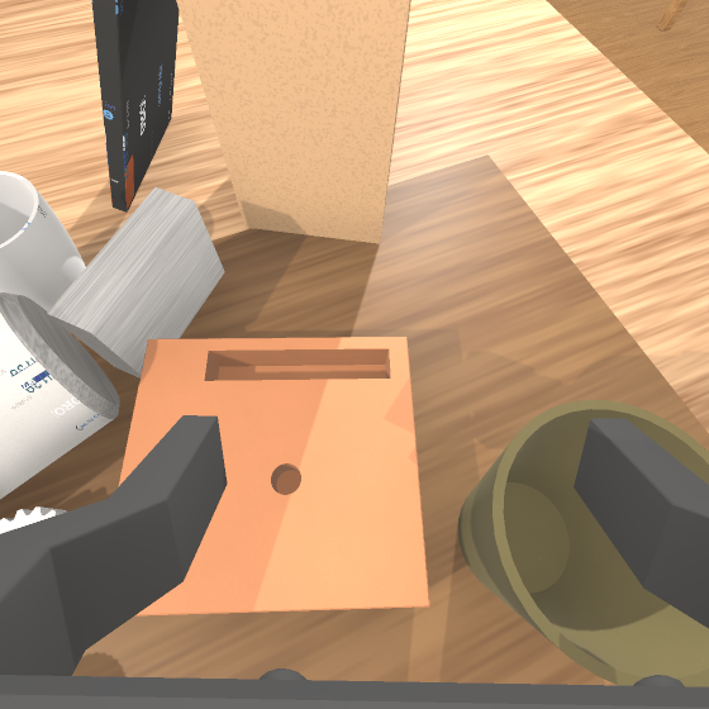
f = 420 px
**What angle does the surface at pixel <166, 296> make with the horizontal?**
About 90°.

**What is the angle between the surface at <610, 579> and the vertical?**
About 8°.

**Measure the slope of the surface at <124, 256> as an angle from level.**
About 0°.

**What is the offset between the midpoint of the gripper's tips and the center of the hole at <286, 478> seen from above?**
About 4 cm.

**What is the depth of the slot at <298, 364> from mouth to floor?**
About 2 cm.

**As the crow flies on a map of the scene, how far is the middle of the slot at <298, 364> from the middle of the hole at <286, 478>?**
About 5 cm.

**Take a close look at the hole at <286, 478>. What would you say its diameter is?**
About 1 cm.

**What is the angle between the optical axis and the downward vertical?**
About 25°.

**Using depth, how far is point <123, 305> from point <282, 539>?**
About 11 cm.

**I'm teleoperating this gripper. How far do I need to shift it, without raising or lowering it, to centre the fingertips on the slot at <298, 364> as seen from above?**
About 6 cm.

